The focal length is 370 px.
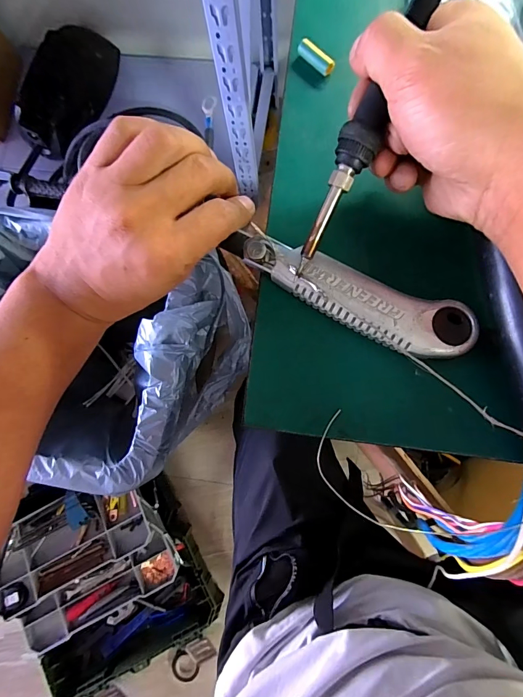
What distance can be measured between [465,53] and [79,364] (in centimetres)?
25.2

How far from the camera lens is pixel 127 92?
3.521 ft

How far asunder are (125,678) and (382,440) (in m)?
1.12

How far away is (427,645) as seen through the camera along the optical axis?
29.9cm

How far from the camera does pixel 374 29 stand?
0.568 feet

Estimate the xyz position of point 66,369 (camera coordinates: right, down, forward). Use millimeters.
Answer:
(-117, 12, 225)

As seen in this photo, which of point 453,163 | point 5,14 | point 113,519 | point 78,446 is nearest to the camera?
point 453,163

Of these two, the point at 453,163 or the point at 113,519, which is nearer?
the point at 453,163

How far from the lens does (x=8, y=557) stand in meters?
0.87

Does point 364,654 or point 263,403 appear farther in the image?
point 364,654

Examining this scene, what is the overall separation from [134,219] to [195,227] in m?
0.03

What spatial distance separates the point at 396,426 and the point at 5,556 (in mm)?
1039

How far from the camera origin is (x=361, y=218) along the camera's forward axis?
0.25 m

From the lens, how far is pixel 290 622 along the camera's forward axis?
0.39 meters

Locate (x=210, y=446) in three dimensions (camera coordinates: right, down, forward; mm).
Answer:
(-147, 280, 1062)

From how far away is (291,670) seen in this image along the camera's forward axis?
0.32 meters

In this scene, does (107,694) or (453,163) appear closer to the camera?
(453,163)

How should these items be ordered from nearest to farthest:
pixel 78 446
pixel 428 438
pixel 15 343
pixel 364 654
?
pixel 15 343 < pixel 428 438 < pixel 364 654 < pixel 78 446

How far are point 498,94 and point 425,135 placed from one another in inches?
1.12

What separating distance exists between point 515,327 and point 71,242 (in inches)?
9.75

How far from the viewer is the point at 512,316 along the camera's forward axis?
0.21m

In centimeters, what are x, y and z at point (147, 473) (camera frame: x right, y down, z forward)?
(-16.4, 17.9, 53.3)

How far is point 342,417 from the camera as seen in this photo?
0.774 ft
